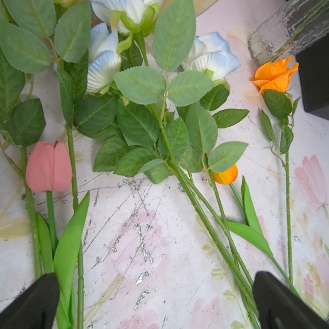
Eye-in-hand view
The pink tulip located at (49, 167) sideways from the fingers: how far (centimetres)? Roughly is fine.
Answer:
left 9 centimeters
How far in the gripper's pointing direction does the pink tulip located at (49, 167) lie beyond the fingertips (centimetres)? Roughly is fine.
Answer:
~10 centimeters
